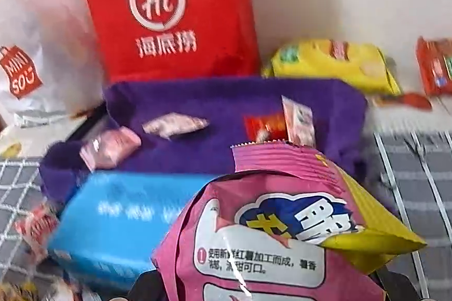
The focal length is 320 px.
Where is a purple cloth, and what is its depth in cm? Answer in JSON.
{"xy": [222, 102], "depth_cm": 41.6}
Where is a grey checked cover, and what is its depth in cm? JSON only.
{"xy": [444, 184], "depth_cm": 27.6}
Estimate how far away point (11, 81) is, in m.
0.398
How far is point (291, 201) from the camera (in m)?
0.083
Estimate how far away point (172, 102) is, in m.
0.429
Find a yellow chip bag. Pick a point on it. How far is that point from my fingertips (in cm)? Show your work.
Where the fingertips would meet: pixel (276, 250), depth ~ 12.9 cm
Yellow chip bag: pixel (358, 65), depth ~ 42.1 cm
Ahead = object depth - fingertip depth = 42.1 - 12.9 = 29.2 cm
Right of the fingertips ~ 11.7 cm
Down from the fingertips ~ -17.1 cm
Total distance = sqrt(ahead**2 + right**2 + down**2) = sqrt(29.2**2 + 11.7**2 + (-17.1)**2) = 35.8 cm
